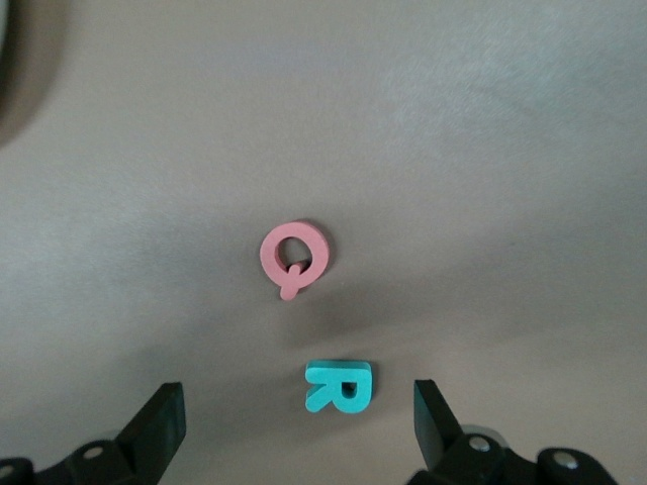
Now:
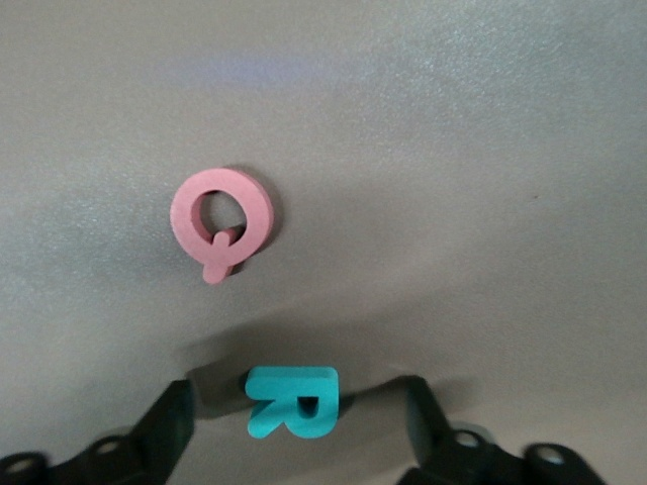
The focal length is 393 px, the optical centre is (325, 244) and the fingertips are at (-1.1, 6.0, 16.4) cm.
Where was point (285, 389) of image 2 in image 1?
[333, 377]
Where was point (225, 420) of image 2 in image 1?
[289, 398]
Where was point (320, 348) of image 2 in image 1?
[359, 348]
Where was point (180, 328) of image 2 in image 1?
[260, 330]
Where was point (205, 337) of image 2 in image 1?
[278, 337]
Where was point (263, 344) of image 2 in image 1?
[318, 343]
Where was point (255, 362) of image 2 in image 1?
[312, 356]
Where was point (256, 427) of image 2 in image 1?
[311, 404]
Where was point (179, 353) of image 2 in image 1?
[257, 348]
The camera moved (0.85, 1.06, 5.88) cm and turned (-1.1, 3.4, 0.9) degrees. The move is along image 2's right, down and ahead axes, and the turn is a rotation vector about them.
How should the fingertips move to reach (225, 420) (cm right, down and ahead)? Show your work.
Same point in image 1: (289, 398)
Lens distortion: small
Corrected for the turn = (289, 398) rotated by (1.1, -3.4, -0.9) degrees = (268, 391)
Shift in x = 268 - 225 = 43 px
Pixels from centre = 268 - 325 = -57 px
Depth = (focal length · move right - pixels from centre · move ahead) / shift = (393 · 0.85 - (-57) · 5.88) / 43 = (334.05 - (-335.16)) / 43 = 669.21 / 43 = 15.6 cm
Right of the camera = (x - centre x) · depth / focal length = (225 - 325) · 15.6 / 393 = -4.0 cm
Down from the camera = (y - centre y) · depth / focal length = (420 - 244) · 15.6 / 393 = 7.0 cm
From the fingertips = (right, down, depth) - fingertips = (-4.0, 7.0, 15.6) - (-1.1, 6.0, 16.4) = (-2.9, 1.0, -0.8) cm
Between the fingers? maybe
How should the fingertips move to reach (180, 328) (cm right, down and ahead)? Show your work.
Same point in image 1: (260, 330)
Lens distortion: small
Corrected for the turn = (260, 330) rotated by (1.1, -3.4, -0.9) degrees = (237, 324)
Shift in x = 237 - 180 = 57 px
Pixels from centre = 237 - 325 = -88 px
Depth = (focal length · move right - pixels from centre · move ahead) / shift = (393 · 0.85 - (-88) · 5.88) / 57 = (334.05 - (-517.44)) / 57 = 851.49 / 57 = 14.9 cm
Right of the camera = (x - centre x) · depth / focal length = (180 - 325) · 14.9 / 393 = -5.5 cm
Down from the camera = (y - centre y) · depth / focal length = (328 - 244) · 14.9 / 393 = 3.2 cm
From the fingertips = (right, down, depth) - fingertips = (-5.5, 3.2, 14.9) - (-1.1, 6.0, 16.4) = (-4.4, -2.8, -1.5) cm
Between the fingers? no
